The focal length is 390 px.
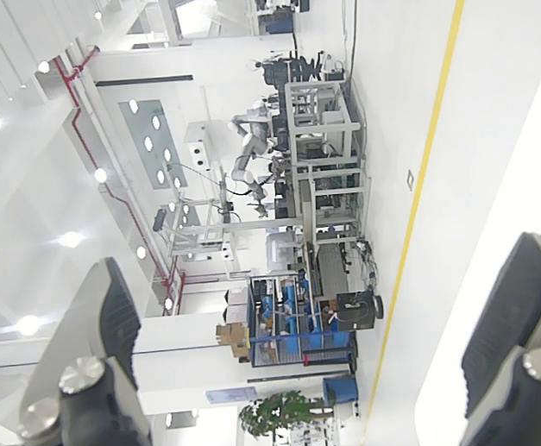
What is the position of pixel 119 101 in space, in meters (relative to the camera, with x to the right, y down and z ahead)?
(-2.333, -1.906, 6.356)

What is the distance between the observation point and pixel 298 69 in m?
4.97

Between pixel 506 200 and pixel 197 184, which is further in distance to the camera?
pixel 197 184

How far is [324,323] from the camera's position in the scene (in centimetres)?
547.7

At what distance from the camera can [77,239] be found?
236.14 inches

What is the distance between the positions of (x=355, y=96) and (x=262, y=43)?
2184 mm

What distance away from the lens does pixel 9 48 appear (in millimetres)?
3726

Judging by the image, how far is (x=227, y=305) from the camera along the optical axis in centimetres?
620.0

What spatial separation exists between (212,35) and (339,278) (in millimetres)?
3988

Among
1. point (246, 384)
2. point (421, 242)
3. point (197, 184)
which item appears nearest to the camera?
point (421, 242)

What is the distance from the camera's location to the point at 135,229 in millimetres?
7003

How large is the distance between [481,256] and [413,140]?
2432mm

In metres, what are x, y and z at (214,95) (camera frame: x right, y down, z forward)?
(-0.834, -1.993, 6.192)

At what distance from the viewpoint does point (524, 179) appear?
0.35m

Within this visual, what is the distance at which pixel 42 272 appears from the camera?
561.0cm

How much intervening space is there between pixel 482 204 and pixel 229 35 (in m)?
5.09

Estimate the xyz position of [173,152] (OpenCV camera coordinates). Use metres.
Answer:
(-1.575, -1.175, 6.678)

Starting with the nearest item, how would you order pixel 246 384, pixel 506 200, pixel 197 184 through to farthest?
pixel 506 200
pixel 246 384
pixel 197 184

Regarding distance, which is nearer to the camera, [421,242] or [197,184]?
[421,242]

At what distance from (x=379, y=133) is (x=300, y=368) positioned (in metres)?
3.90

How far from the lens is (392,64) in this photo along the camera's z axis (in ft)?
9.75

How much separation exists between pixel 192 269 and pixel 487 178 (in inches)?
226.54
